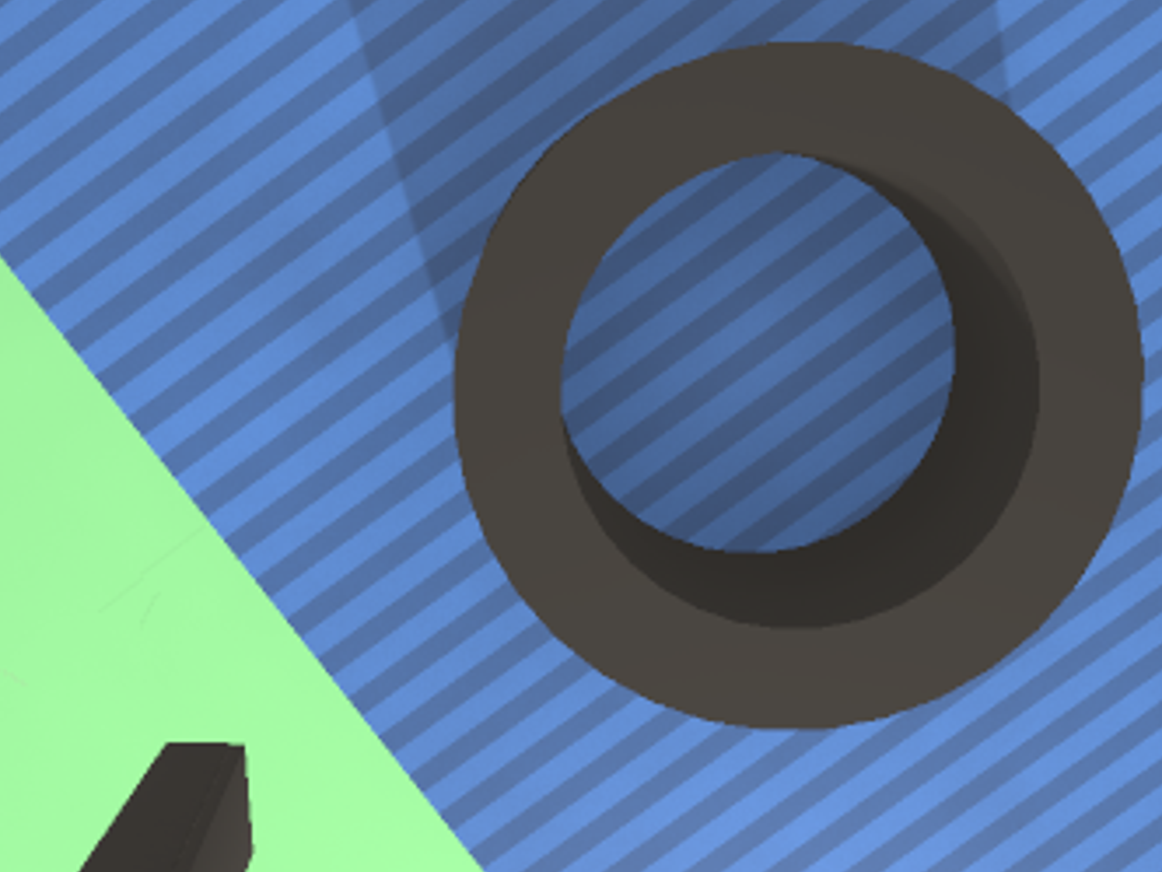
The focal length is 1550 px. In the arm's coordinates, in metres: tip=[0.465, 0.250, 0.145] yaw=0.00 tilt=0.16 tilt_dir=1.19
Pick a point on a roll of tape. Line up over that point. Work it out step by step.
Roll of tape: at (974, 485)
Where the gripper would land: (617, 453)
Error right in the image ≈ 0.059 m
Error up in the image ≈ 0.000 m
Image right, in the arm's axes = (cos(yaw), sin(yaw)) = (cos(0.00), sin(0.00)) = (1.000, 0.000)
Image up, in the arm's axes = (-sin(yaw), cos(yaw)) = (0.000, 1.000)
Move = error right × image right + error up × image up = 0.059 × (1.000, 0.000) + 0.000 × (0.000, 1.000) = (0.059, 0.000) m
Target = tip + move = (0.465, 0.250) + (0.059, 0.000) = (0.524, 0.250) m
Distance to move = √(0.059² + 0.000²) = 0.059 m
Lined up already (within 0.02 m)? 0.059 ≥ 0.02, so no
